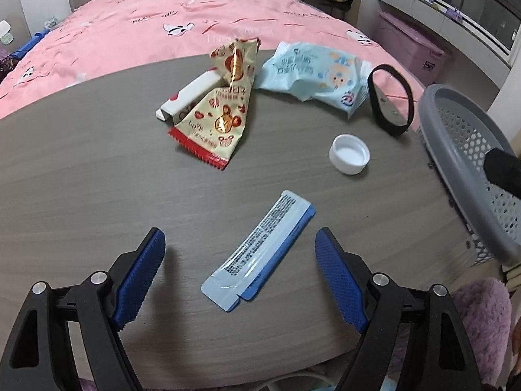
Query: If the arm drove the camera straight at either of the flat blue sachet at column 260, row 249 or the light blue wipes pack at the same speed, which would leave more time to stop before impact?
Result: the light blue wipes pack
Query: Dragging both straight at the camera, does the flat blue sachet at column 260, row 249 reach it before the light blue wipes pack?
Result: yes
